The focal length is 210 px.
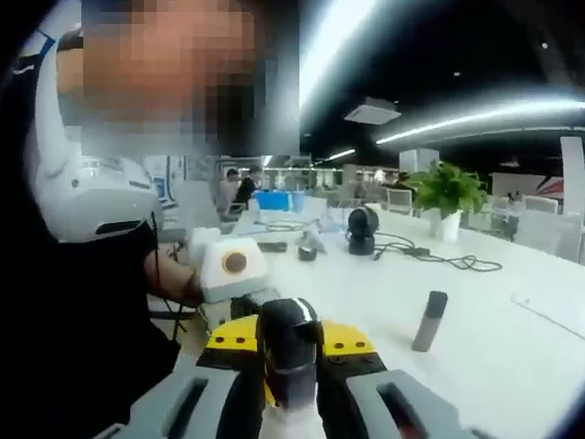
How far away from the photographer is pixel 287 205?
59.30 inches

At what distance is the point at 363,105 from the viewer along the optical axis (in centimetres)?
313.0

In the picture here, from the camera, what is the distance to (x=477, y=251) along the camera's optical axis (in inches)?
20.88

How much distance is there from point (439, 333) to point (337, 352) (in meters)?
0.266

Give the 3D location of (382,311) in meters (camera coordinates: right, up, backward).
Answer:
(0.145, -0.150, -0.296)

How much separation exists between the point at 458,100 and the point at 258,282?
3975mm

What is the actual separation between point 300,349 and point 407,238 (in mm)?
795

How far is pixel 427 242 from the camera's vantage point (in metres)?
0.681

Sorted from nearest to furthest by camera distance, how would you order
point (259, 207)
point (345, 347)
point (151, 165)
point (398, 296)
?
1. point (345, 347)
2. point (398, 296)
3. point (259, 207)
4. point (151, 165)

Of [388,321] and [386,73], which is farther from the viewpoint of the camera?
[386,73]

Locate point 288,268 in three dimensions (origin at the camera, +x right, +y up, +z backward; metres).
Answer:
(-0.011, -0.117, -0.499)

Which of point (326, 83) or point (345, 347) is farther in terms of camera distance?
point (326, 83)

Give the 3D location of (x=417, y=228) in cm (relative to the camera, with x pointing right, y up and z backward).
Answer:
(63.5, -4.5, -93.2)

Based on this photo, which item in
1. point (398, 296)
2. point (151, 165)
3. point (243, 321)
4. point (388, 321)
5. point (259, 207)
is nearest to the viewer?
point (243, 321)

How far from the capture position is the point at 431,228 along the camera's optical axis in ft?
2.473

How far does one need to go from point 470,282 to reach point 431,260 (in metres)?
0.166

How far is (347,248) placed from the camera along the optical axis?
0.662 metres

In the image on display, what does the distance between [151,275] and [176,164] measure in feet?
9.527

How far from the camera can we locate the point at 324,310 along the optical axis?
0.314 m

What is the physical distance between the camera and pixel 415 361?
0.175 m

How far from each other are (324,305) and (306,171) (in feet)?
17.329

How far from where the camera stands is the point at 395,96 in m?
2.848

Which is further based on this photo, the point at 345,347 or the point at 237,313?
the point at 237,313
